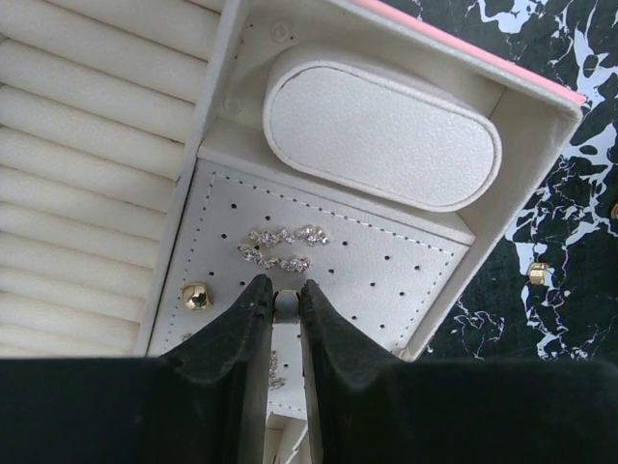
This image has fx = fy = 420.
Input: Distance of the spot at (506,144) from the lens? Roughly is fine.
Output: 14 cm
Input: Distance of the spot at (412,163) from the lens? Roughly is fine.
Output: 12 cm
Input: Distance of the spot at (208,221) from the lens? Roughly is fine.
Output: 14 cm
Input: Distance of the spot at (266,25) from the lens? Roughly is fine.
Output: 14 cm
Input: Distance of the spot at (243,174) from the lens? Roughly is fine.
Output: 13 cm
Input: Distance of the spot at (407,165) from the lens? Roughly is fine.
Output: 12 cm
